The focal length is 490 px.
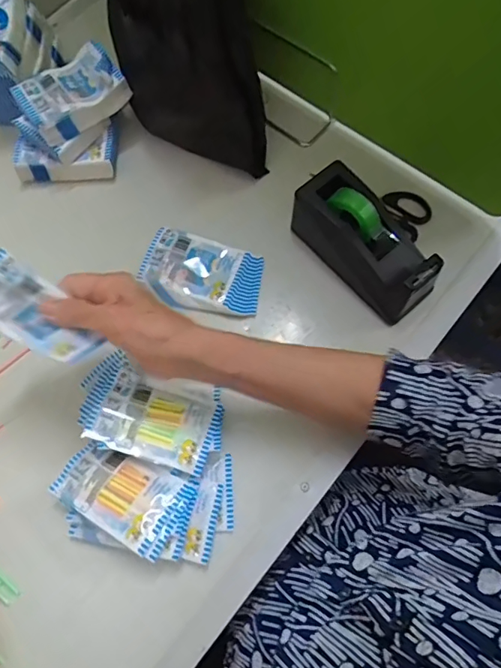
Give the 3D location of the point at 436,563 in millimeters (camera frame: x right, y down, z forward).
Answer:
(115, 141, 303)

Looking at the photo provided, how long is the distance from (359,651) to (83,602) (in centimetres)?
24.5

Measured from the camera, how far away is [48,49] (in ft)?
1.849

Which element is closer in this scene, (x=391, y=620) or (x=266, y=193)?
(x=391, y=620)

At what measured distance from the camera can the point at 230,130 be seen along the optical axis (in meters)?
0.482

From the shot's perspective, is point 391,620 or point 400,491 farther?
point 400,491

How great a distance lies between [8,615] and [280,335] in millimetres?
338

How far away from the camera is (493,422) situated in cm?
32.7

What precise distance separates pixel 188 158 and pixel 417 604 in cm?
48.0

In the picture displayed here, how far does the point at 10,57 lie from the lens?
0.501 m

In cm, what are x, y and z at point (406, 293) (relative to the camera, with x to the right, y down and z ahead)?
(13.7, -3.6, 43.3)

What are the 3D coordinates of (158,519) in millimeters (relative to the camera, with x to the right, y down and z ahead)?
(-74, 150, 398)

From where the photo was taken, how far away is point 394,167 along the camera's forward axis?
54.8 centimetres

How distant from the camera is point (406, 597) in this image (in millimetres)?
298

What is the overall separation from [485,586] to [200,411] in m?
0.250

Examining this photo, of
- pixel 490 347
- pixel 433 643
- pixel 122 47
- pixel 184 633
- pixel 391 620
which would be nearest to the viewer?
pixel 433 643

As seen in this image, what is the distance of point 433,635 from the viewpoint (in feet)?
0.837

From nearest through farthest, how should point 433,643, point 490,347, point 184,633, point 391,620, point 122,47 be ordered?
point 433,643
point 391,620
point 184,633
point 122,47
point 490,347

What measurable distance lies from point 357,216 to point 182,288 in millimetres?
183

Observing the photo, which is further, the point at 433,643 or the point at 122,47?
the point at 122,47

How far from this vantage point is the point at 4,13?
0.519 m

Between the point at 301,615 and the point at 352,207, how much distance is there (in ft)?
1.115

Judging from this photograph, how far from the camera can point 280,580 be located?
44.9 cm
